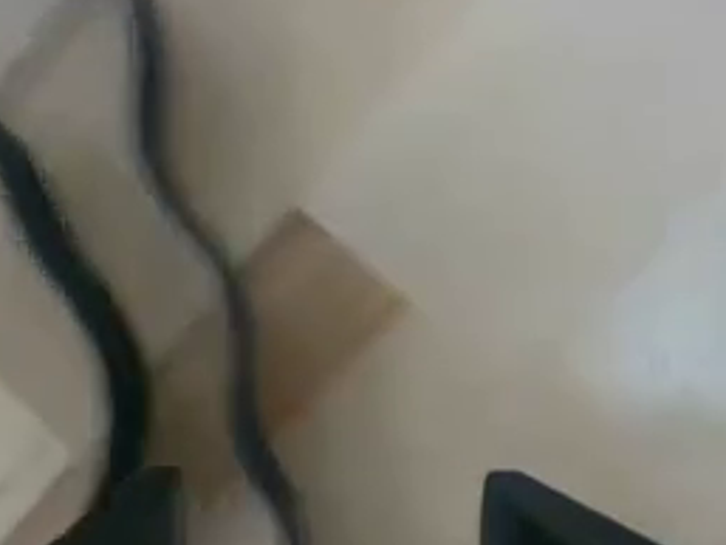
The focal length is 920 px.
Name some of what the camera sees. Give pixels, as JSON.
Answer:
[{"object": "black band", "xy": [83, 314]}]

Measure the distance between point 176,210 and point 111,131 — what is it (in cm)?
1.6

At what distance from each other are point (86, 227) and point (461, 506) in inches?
2.85

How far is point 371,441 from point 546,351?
29 mm

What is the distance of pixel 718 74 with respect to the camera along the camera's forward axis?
0.140m

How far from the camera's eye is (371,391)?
0.139 meters

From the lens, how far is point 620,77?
5.52 inches

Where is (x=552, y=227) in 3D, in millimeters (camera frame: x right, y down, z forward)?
(27, -6, 139)

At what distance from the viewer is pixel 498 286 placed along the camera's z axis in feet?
0.457

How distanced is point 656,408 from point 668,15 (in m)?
0.057

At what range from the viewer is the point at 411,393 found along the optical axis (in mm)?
139

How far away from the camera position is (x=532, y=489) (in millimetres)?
101

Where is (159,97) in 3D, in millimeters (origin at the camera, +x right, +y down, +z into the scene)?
(-32, -27, 142)

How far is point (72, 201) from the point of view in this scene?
142 millimetres

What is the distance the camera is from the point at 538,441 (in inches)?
5.43
